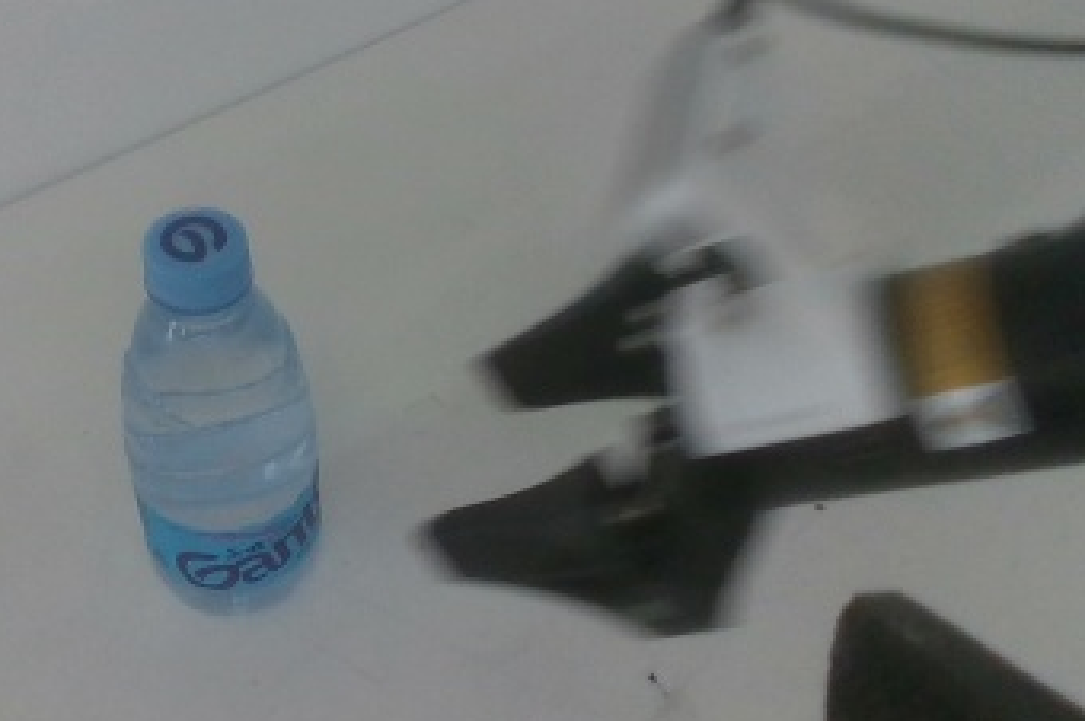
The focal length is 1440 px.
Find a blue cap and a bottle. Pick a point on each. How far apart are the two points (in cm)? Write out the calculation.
Blue cap: at (199, 263), depth: about 41.4 cm
Bottle: at (221, 429), depth: about 44.9 cm
Difference in the image plane: about 5.0 cm
Depth difference = 44.9 - 41.4 = 3.5 cm
Total distance = sqrt(difference in the image plane^2 + depth difference^2) = sqrt(5.0^2 + 3.5^2) = 6.1 cm
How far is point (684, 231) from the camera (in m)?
0.337
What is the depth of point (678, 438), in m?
0.364
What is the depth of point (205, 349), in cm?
43.6
